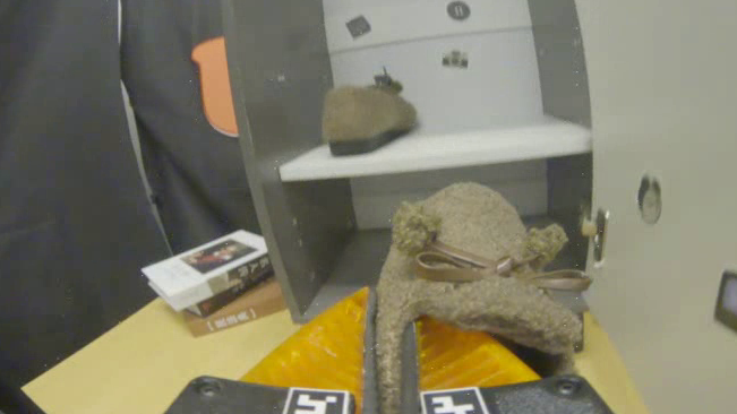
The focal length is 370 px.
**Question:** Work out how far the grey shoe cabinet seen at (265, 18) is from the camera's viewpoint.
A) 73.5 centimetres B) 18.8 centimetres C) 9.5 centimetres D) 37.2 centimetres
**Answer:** D)

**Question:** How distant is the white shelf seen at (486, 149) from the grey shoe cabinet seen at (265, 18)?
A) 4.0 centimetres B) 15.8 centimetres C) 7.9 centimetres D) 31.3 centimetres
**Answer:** D)

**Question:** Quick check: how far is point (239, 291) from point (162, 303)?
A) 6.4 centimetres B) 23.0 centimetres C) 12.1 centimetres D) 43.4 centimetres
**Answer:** B)

